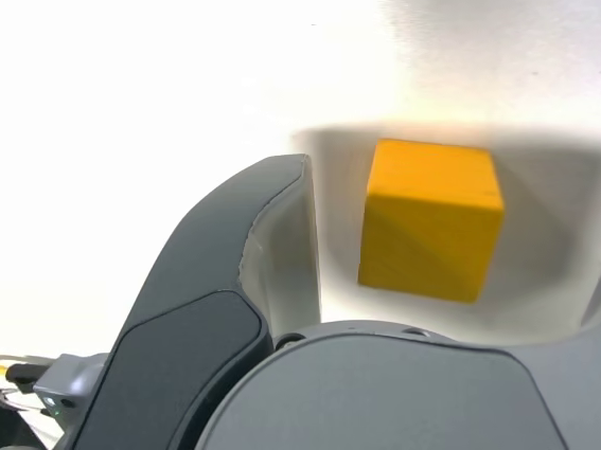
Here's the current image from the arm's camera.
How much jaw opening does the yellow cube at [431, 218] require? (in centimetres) ~4.0cm.
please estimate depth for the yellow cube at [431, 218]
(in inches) ~4.9in.
